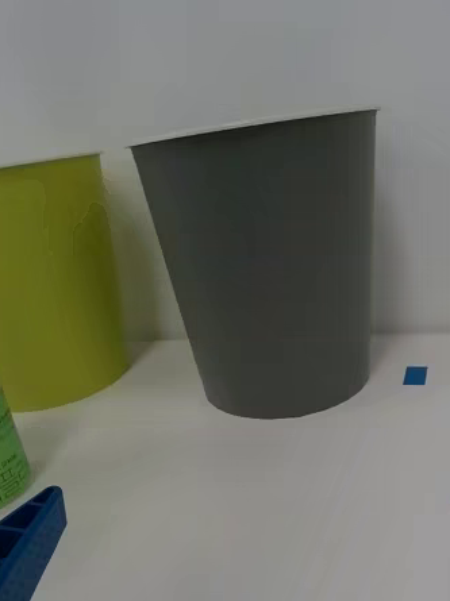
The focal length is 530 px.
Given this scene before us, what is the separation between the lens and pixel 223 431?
0.43 metres

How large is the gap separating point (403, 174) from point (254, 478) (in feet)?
1.07

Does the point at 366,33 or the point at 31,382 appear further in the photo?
the point at 31,382

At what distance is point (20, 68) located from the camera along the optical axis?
60.0 cm

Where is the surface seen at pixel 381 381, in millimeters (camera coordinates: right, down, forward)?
(141, 73, 465)

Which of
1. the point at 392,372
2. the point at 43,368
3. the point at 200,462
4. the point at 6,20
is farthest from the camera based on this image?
the point at 6,20

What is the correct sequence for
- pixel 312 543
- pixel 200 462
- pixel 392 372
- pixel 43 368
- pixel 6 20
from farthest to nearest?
pixel 6 20, pixel 43 368, pixel 392 372, pixel 200 462, pixel 312 543

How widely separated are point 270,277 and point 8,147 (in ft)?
1.34

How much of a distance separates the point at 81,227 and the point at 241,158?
8.42 inches

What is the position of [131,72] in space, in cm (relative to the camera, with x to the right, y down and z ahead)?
(-9.4, -23.1, 56.4)

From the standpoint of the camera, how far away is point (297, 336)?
408 mm

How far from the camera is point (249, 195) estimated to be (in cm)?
36.7

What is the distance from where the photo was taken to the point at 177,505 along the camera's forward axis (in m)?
0.35

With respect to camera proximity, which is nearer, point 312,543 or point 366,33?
point 312,543

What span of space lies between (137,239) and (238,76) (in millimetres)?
213

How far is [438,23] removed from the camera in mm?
459

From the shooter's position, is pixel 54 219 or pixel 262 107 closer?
pixel 54 219

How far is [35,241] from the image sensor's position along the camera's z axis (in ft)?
1.59

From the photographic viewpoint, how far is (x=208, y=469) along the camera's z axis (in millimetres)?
381

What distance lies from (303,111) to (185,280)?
0.22m

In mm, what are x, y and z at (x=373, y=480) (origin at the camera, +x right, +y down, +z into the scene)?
(98, 119, 335)

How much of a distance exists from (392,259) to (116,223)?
0.32 meters

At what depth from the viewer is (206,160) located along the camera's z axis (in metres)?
0.36
